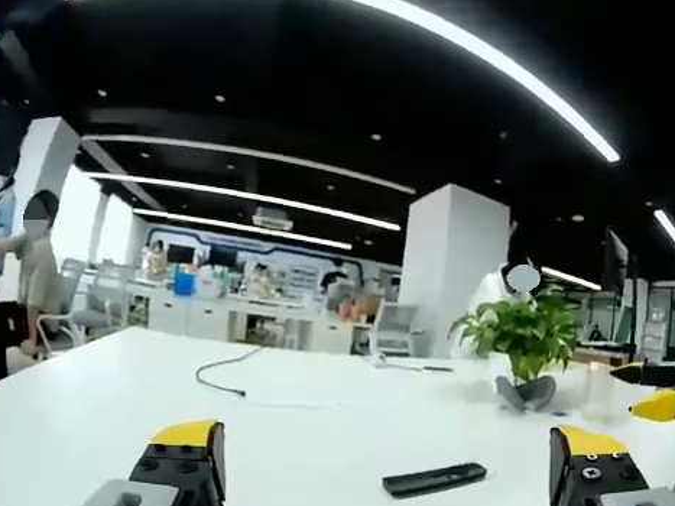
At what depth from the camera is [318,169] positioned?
3.804m

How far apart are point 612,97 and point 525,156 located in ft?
3.936

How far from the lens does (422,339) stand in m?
3.003

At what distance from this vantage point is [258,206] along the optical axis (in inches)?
202.13

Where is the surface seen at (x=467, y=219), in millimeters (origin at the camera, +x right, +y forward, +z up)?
(1435, 3179, 398)

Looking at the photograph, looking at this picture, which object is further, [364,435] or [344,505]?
[364,435]

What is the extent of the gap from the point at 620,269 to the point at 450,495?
187.4 centimetres

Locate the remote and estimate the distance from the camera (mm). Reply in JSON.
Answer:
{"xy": [434, 480], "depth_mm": 293}

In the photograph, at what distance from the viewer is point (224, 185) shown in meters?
4.532

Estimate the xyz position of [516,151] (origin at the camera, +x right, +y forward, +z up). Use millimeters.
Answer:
(1660, 2446, 1022)

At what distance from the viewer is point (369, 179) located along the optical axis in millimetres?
3772

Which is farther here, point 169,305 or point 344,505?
point 169,305

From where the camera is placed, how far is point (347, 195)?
4.491 m

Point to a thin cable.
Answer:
(200, 372)

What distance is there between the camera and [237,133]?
9.940ft

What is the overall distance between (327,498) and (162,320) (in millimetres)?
2524

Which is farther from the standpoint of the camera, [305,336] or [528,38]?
[305,336]

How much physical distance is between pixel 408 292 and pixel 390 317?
83.0 cm

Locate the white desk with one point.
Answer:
[87,409]

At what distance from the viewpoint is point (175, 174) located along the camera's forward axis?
4.173 m

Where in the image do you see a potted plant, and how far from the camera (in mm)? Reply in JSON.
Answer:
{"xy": [523, 337], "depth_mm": 661}
